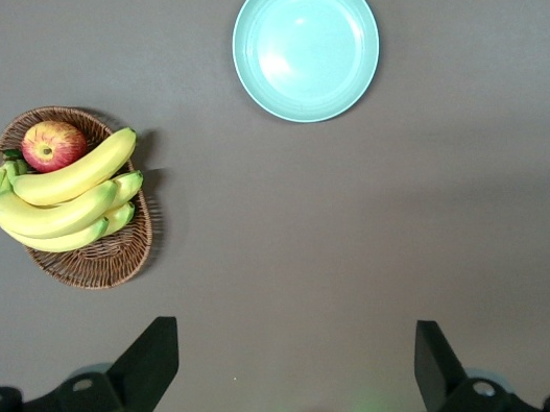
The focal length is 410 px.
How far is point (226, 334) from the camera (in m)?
0.669
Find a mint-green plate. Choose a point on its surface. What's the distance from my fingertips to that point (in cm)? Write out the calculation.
Where the fingertips would meet: at (297, 344), depth ≈ 16.4 cm
Mint-green plate: at (306, 40), depth ≈ 56.3 cm
Ahead = object depth - fingertip depth = 56.3 - 16.4 = 39.9 cm
Right of the fingertips ≈ -1.2 cm
Down from the fingertips ≈ -27.3 cm
Total distance = √(ahead² + right² + down²) = √(39.9² + (-1.2)² + (-27.3)²) = 48.4 cm
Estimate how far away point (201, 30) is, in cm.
56.4
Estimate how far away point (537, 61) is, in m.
0.570
